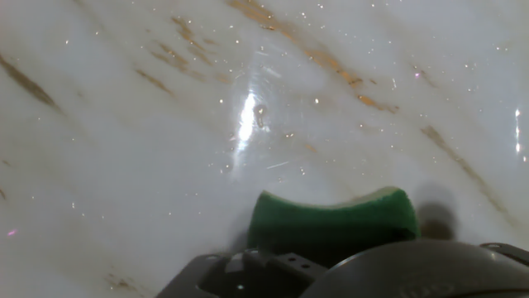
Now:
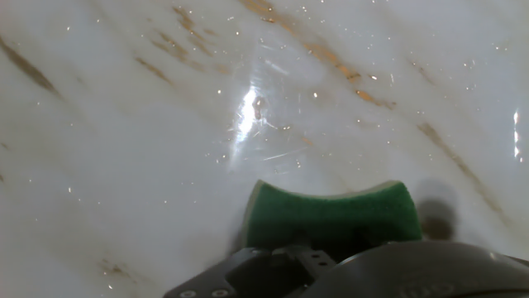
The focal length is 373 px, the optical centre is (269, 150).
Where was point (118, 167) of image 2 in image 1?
[121, 180]
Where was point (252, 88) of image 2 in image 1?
[252, 96]
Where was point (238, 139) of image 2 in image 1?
[240, 148]
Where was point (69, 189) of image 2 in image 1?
[73, 204]
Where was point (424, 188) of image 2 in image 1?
[425, 192]
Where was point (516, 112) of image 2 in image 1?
[517, 111]
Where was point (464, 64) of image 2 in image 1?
[465, 66]
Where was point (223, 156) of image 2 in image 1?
[227, 166]
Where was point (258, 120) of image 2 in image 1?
[260, 128]
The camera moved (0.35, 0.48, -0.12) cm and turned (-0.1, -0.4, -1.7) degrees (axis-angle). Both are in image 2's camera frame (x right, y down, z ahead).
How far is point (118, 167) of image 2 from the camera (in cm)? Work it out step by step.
Match in image 1: (121, 180)
Lens distortion: small
Without the rotation = (121, 180) rotated by (0.1, 0.4, 1.7) degrees = (123, 175)
Disparity in y = 175 - 167 = 8 px, too small to triangulate
Estimated depth ≈ 23.2 cm
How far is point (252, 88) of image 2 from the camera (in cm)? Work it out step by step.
Match in image 1: (252, 96)
Lens distortion: small
Without the rotation = (252, 96) rotated by (0.1, 0.4, 1.7) degrees = (256, 95)
Disparity in y = 95 - 88 = 7 px, too small to triangulate
Estimated depth ≈ 23.8 cm
